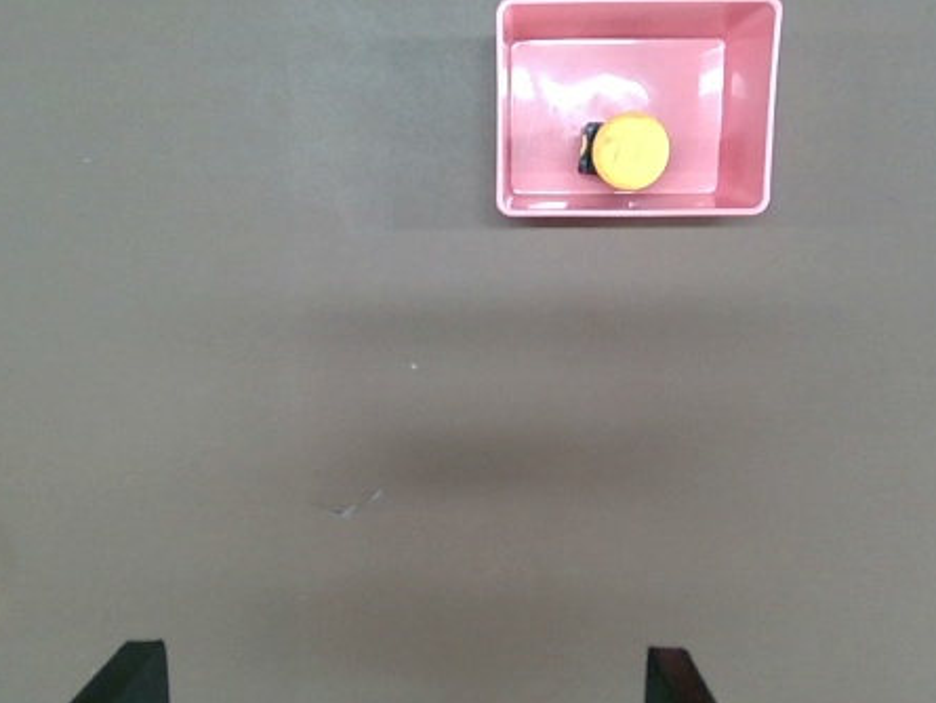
<question>Is a finger opening of 0.8 in too small for the yellow button? True or false?</question>
<answer>True.</answer>
<question>Move the pink tray near (688, 62), not the camera: which way, horizontally, gets it centred in the image?</question>
<answer>left</answer>
<question>the spot where the yellow button near (634, 137) is: what camera-relative move (left/right, up/down, forward/back) gets the pink tray near (688, 62) there? Report lengths in inches.</question>
<answer>left by 1.8; down by 2.5; back by 2.6</answer>
